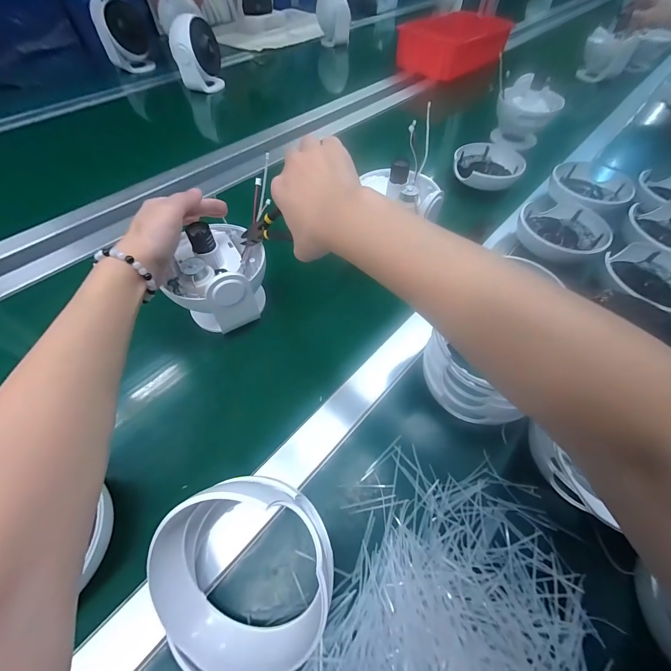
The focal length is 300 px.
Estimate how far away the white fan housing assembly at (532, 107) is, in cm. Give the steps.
Edge pixels: (546, 84), (501, 143)
Real span: about 15.1 cm
Span in pixels = sqrt((546 - 501)^2 + (143 - 84)^2) = 74 px
Depth = focal length * real span / span in pixels = 300 * 15.1 / 74 = 61.2 cm
